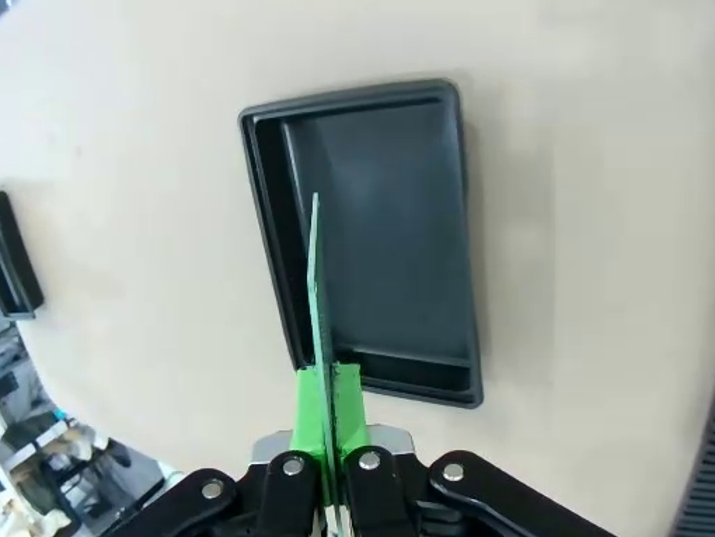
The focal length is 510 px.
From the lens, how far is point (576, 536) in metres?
0.079

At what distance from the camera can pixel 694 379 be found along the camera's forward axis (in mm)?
249

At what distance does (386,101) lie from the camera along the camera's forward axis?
0.832 ft

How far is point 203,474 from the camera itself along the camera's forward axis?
103 mm

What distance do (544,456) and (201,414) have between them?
346mm

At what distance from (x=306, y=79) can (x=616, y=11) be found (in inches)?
7.24

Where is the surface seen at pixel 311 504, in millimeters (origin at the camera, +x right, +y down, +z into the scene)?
(-9, 47, 95)

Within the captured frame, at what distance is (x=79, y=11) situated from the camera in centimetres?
37.3

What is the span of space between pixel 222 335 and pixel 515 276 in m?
0.262

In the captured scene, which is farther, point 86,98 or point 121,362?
point 121,362

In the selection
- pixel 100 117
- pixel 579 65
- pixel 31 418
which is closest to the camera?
pixel 579 65

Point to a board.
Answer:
[316,274]

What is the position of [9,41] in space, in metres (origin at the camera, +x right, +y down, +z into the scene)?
(-0.399, -0.260, 0.444)

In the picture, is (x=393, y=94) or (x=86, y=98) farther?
(x=86, y=98)

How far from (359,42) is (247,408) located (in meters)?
0.335

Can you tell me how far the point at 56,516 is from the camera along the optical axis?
2.234 meters

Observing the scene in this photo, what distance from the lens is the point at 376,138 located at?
291 millimetres

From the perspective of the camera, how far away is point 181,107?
13.96 inches
